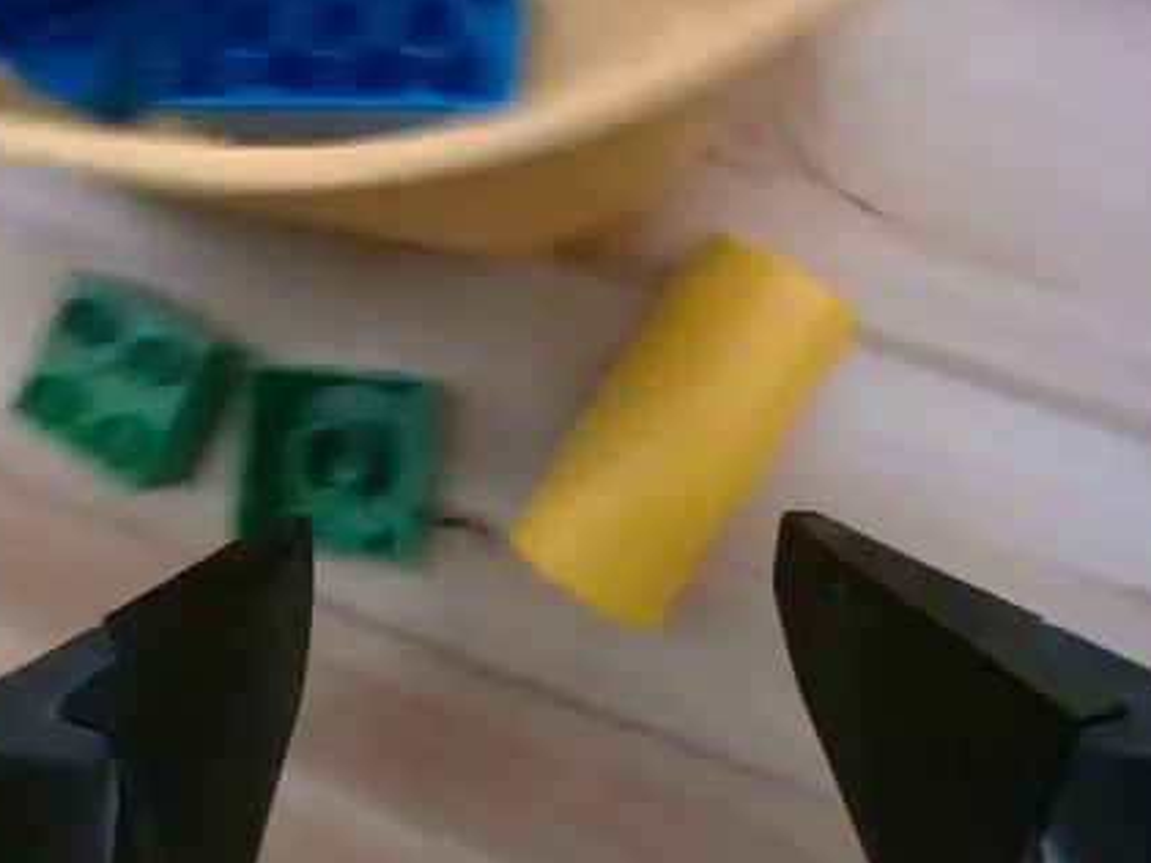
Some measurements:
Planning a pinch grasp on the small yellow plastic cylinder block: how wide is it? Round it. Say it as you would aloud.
Three centimetres
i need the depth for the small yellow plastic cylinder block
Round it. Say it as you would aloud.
Fourteen centimetres
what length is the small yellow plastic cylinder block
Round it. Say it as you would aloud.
Six centimetres
